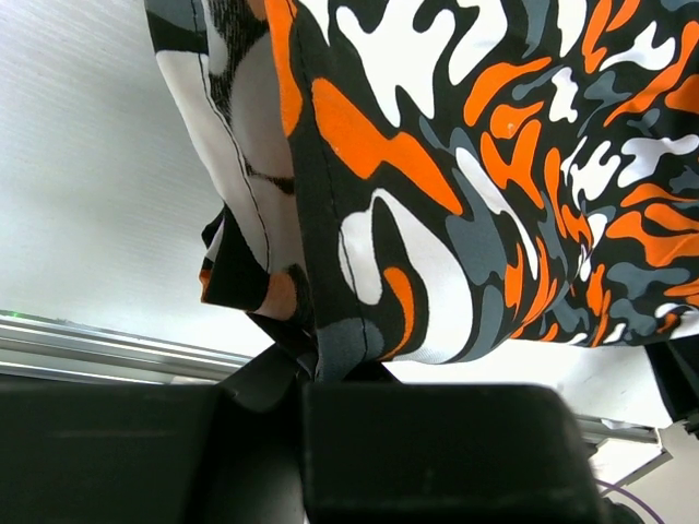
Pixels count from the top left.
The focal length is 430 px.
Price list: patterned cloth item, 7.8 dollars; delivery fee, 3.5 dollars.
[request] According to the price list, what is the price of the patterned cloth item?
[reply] 7.8 dollars
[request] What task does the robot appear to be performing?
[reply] The robot appears to be handling or folding a piece of fabric.
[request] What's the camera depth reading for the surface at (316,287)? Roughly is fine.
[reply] I'd estimate 0.09 metres.
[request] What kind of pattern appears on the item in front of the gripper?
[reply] A camouflage pattern
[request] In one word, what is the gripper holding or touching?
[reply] Fabric
